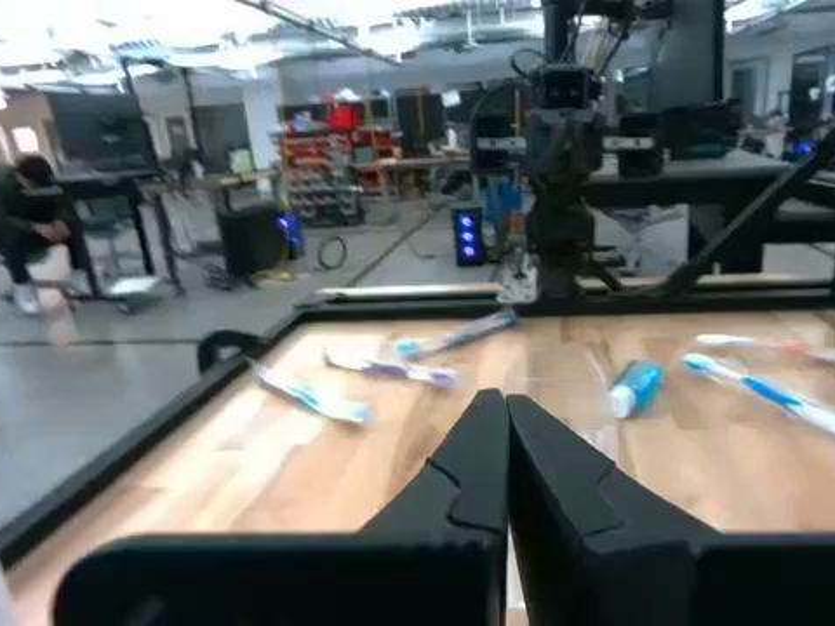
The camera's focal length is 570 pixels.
### Would pushing the white cap at (623,399) toward the gripper mean moving it rightward in the camera's view? Answer in JSON.
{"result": "no"}

### After a horizontal flip of the picture, would the white cap at (623,399) sit further to the left or right than the toothbrush at (823,418)? Answer in JSON.
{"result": "right"}

